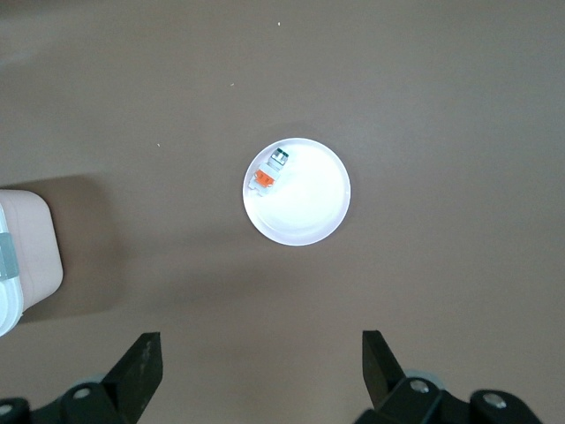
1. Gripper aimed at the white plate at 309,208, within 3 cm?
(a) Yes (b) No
(b)
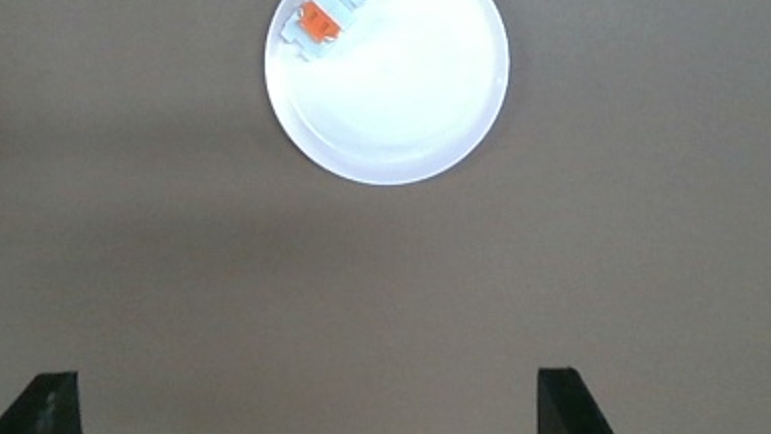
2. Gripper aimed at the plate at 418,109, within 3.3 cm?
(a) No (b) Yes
(a)
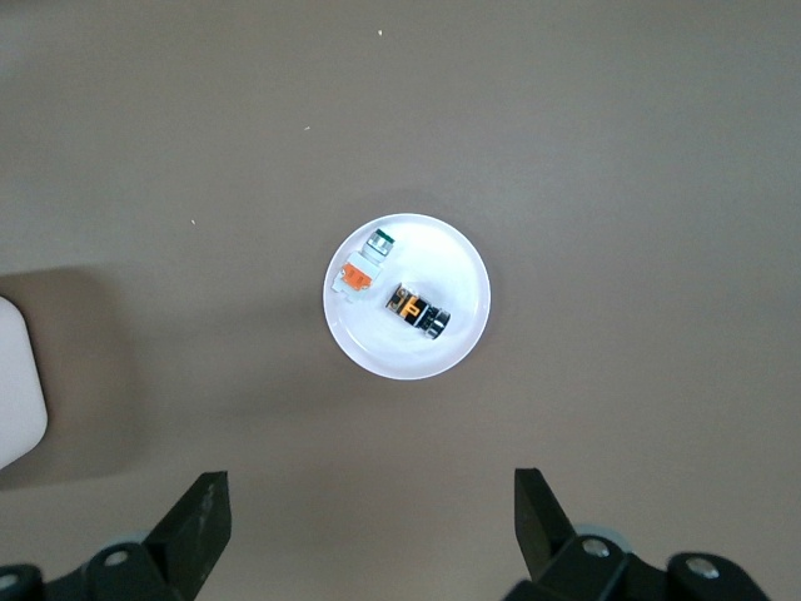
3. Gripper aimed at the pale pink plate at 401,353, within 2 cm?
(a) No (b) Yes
(a)
